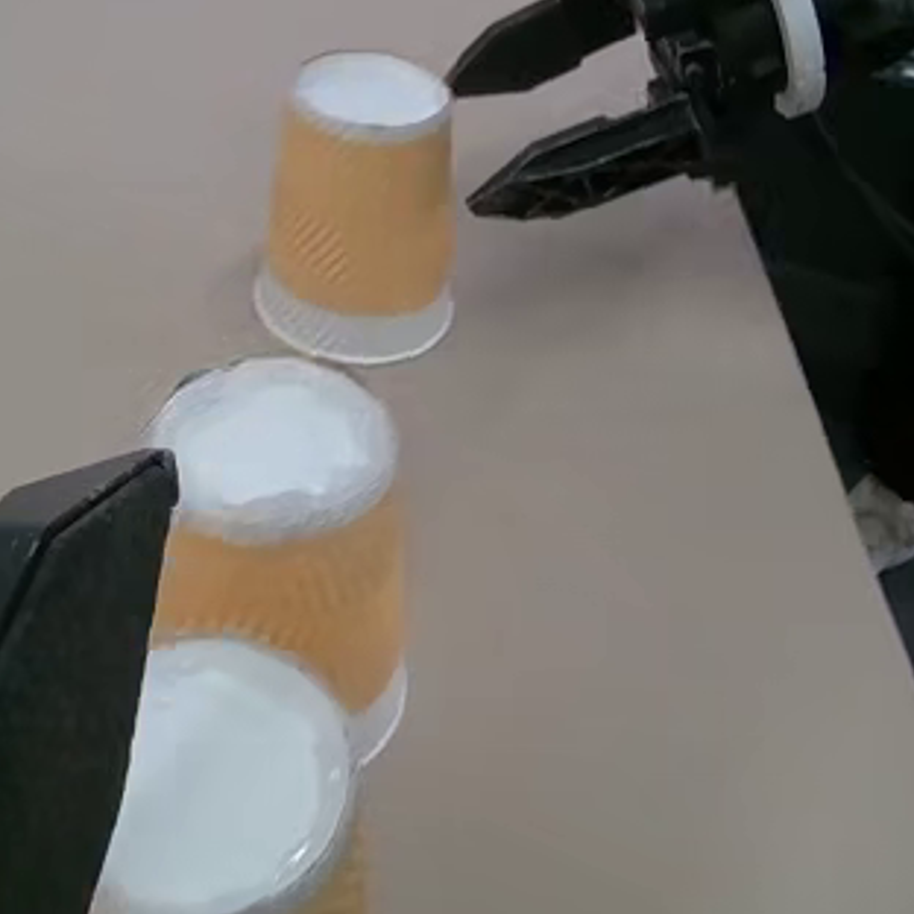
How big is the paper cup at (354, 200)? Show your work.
True size ≈ 9.7 cm
Edge pixels: (354, 54), (354, 361)
Size in pixels = 361 - 54 = 307 px
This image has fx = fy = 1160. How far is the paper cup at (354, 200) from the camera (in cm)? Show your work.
Distance = focal length · true size / size in pixels = 1160 · 9.7 / 307 = 36.7 cm
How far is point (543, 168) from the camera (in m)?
0.389
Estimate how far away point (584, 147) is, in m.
0.387
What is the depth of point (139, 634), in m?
0.095
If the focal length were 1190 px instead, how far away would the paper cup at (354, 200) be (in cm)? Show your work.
Distance = focal length · true size / size in pixels = 1190 · 9.7 / 307 = 37.6 cm
